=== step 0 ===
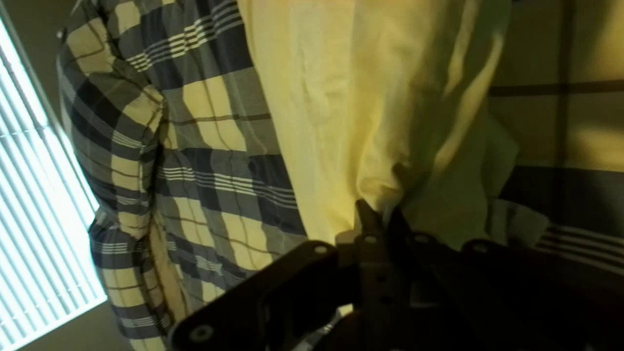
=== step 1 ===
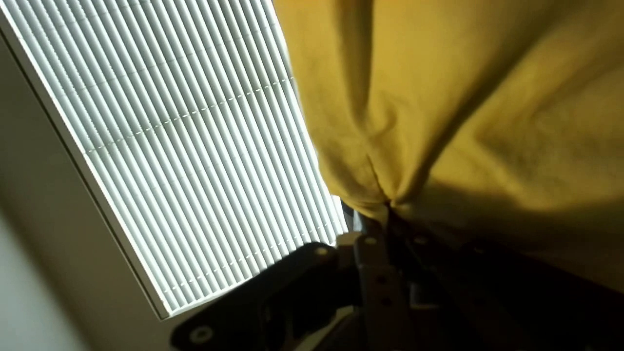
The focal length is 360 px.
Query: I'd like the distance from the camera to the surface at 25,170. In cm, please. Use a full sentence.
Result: Relative to the camera, the surface at 25,170 sits at a depth of 148 centimetres.
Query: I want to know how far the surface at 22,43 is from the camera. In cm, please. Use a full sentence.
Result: The z-distance from the camera to the surface at 22,43 is 134 centimetres.
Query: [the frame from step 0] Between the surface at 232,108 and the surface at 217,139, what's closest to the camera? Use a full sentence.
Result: Checking the surface at 232,108 against the surface at 217,139, the one with less depth is the surface at 232,108.
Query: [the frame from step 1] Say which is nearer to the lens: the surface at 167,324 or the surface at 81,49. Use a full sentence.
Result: Checking the surface at 167,324 against the surface at 81,49, the one with less depth is the surface at 81,49.
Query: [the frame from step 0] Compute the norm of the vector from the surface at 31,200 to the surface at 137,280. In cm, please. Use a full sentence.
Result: The surface at 31,200 and the surface at 137,280 are 71 centimetres apart.
